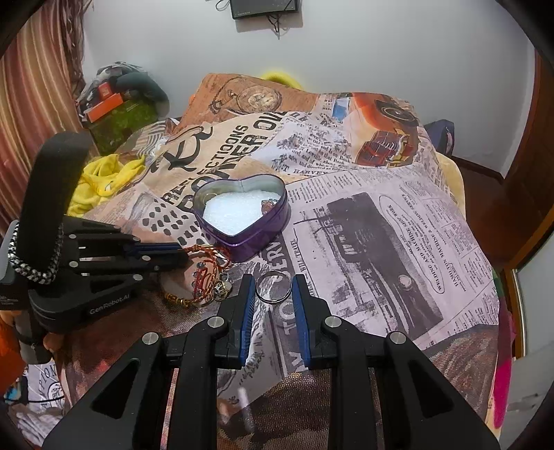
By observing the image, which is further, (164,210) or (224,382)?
(164,210)

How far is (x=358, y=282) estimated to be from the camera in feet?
0.523

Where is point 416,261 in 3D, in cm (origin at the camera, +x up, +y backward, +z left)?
(-3.1, -16.7, -13.8)

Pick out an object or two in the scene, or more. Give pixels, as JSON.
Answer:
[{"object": "plain silver ring", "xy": [273, 286]}]

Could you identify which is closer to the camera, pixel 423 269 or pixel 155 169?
pixel 423 269

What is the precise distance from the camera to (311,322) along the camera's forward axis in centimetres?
7.9

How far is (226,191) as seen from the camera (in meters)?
0.246

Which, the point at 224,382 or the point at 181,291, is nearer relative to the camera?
the point at 224,382

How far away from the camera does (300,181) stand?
0.269 metres

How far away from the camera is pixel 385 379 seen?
0.176 ft

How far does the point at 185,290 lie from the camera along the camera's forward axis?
0.173 meters

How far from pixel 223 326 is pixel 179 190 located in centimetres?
22.9

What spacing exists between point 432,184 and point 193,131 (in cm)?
55.2

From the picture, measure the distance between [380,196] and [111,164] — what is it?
735 millimetres

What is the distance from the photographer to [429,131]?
95.6 cm

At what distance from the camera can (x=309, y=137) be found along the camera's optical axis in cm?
31.9

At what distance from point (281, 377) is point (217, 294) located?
86 millimetres

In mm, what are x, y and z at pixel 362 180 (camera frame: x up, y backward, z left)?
(63, -255, -119)
